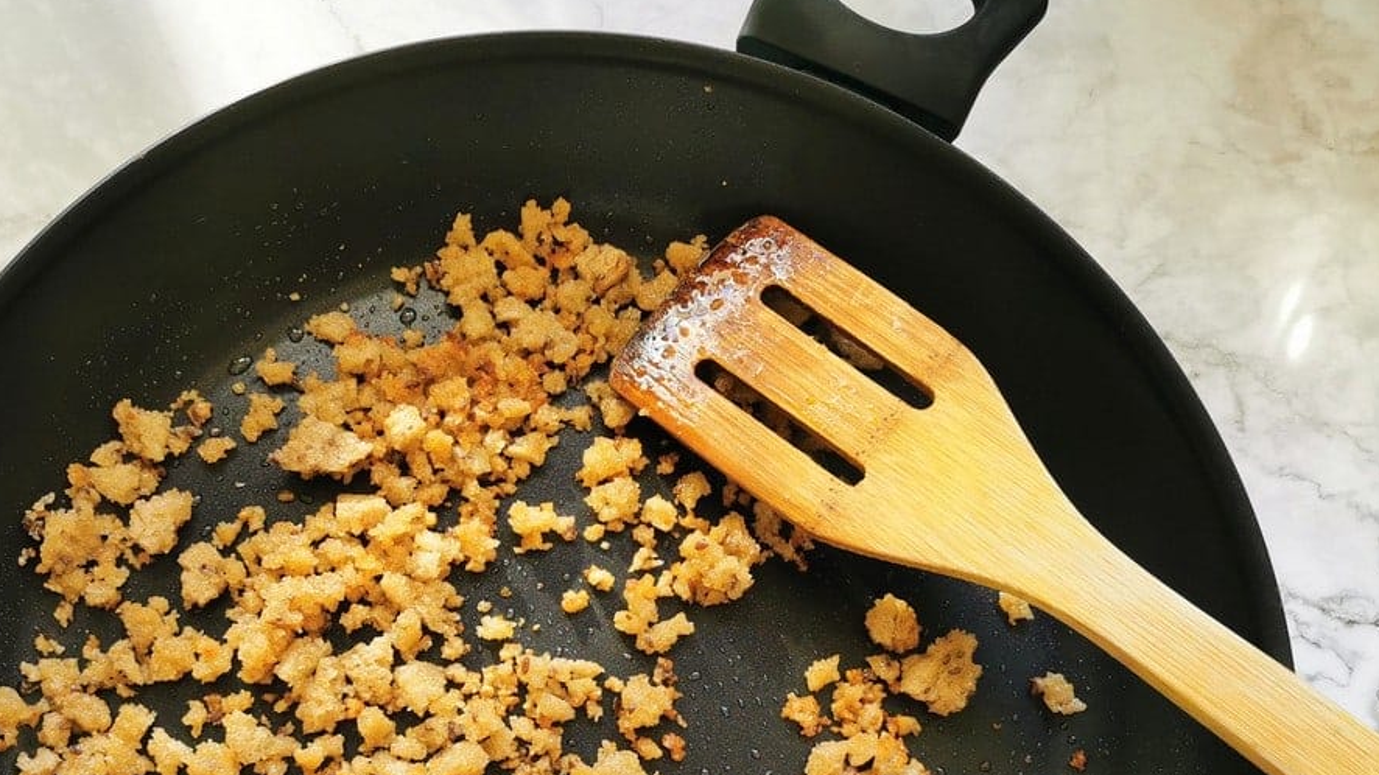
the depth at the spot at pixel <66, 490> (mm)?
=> Close to 490 mm.
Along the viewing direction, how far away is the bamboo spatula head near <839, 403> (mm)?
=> It's roughly 470 mm from the lens.
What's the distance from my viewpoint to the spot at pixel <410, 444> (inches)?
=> That's 19.1 in.
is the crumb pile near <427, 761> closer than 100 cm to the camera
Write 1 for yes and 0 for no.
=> 1
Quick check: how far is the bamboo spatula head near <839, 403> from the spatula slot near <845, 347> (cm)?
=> That's roughly 3.2 cm.
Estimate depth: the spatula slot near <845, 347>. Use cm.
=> Estimated at 49.8 cm.
